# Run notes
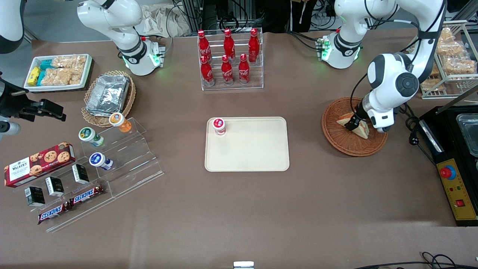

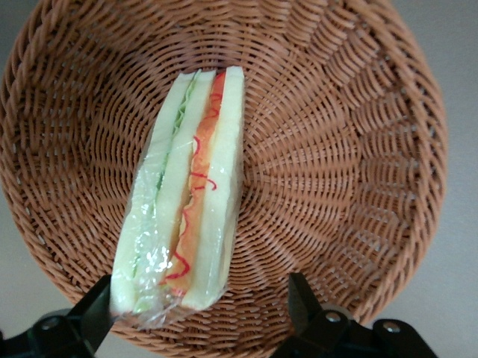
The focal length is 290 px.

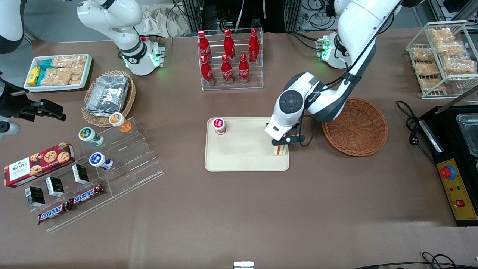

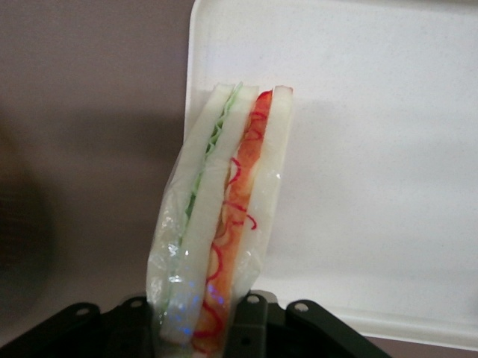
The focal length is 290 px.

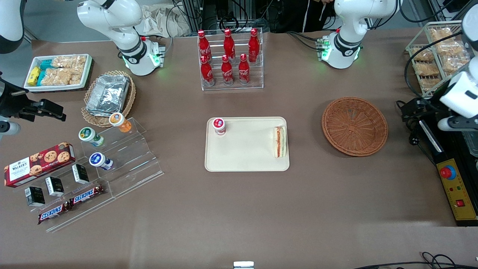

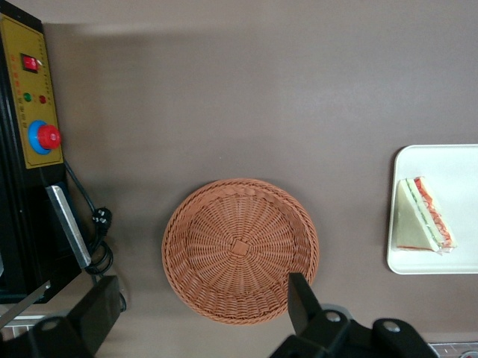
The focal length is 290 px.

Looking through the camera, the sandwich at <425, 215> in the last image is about 516 mm away.
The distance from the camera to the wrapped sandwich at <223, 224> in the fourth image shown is 114 mm.
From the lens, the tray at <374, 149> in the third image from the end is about 216 mm away.
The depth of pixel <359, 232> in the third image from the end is 238 mm.
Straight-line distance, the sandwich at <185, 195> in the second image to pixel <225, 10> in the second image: 127 mm.
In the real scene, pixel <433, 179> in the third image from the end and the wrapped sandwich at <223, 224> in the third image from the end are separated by 188 mm, point to point.
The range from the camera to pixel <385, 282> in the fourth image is 253 mm.
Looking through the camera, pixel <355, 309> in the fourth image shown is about 264 mm away.
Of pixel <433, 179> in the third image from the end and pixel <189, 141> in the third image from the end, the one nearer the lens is pixel <189, 141> in the third image from the end.
